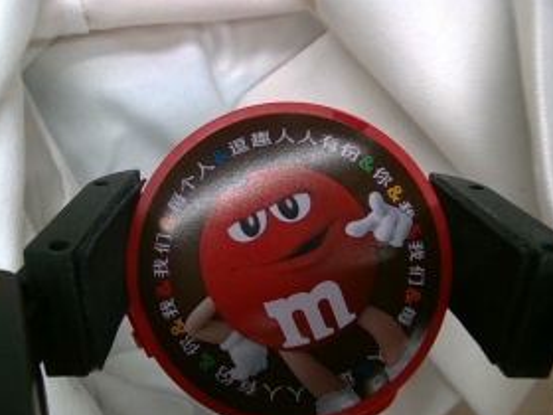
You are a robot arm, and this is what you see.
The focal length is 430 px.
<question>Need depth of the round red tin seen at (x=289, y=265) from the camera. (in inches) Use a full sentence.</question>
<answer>From the lens, the round red tin seen at (x=289, y=265) is about 2.9 inches away.</answer>
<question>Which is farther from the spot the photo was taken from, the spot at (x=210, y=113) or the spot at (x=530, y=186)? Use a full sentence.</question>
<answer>Between the spot at (x=210, y=113) and the spot at (x=530, y=186), the more distant from the lens is the spot at (x=210, y=113).</answer>
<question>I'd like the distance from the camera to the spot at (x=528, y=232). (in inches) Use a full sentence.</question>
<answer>Measured from the camera, the spot at (x=528, y=232) is 3.0 inches away.</answer>
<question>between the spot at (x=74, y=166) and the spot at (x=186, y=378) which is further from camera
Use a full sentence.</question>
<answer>Of the spot at (x=74, y=166) and the spot at (x=186, y=378), the camera is farther from the spot at (x=74, y=166).</answer>
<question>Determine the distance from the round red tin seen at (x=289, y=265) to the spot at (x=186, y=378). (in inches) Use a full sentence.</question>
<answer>The direct distance between the round red tin seen at (x=289, y=265) and the spot at (x=186, y=378) works out to 1.0 inches.</answer>
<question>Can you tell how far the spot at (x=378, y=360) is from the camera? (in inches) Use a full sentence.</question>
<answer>Seen from the camera, the spot at (x=378, y=360) lies at a depth of 2.9 inches.</answer>
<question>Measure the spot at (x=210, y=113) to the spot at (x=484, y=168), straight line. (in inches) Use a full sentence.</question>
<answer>Measured point to point, the spot at (x=210, y=113) and the spot at (x=484, y=168) are 4.1 inches apart.</answer>
